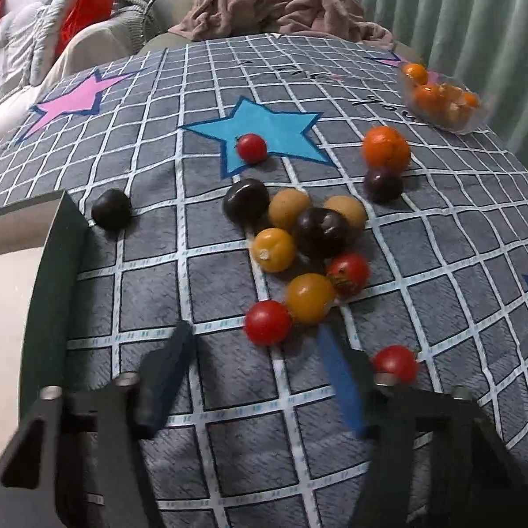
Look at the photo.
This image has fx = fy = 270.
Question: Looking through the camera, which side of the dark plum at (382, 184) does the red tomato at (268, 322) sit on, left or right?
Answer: left

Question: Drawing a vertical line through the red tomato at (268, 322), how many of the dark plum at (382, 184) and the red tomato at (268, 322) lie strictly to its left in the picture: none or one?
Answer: none

